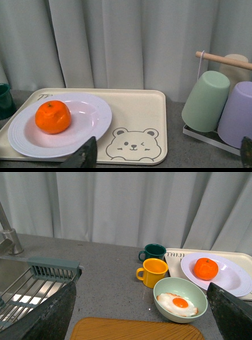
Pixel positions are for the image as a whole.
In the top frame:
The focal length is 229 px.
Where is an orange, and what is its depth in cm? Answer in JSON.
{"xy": [52, 116], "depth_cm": 49.3}
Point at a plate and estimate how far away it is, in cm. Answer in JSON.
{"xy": [85, 122], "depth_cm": 55.2}
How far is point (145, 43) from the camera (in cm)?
59.0
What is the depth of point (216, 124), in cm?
44.9
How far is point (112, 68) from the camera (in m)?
0.63
